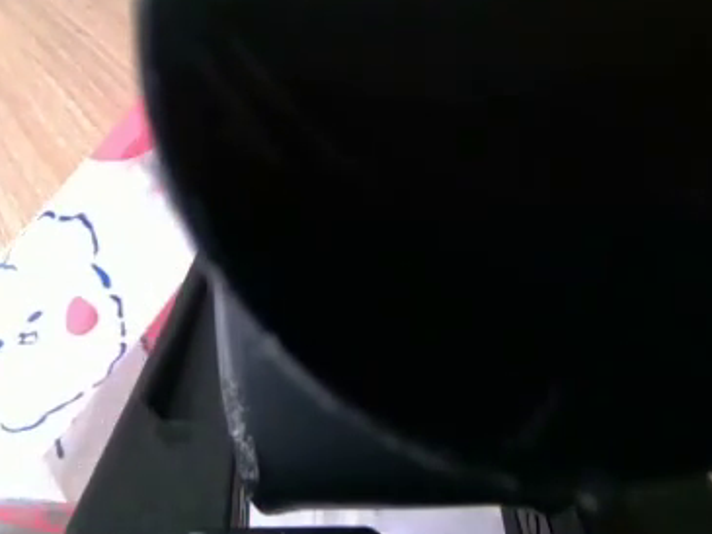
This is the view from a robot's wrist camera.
Looking through the camera, the spot at [158, 248] is about eighteen centimetres away.
Looking through the camera, the spot at [55, 299] is about seventeen centimetres away.
Looking through the camera, the spot at [20, 441] is about nineteen centimetres away.
Looking through the camera, the spot at [102, 63] is about thirty-seven centimetres away.
Looking through the camera, the spot at [123, 67] is about thirty-six centimetres away.
Looking through the camera, the spot at [129, 176] is about sixteen centimetres away.
Along the camera's viewing axis, the spot at [137, 273] is eighteen centimetres out.
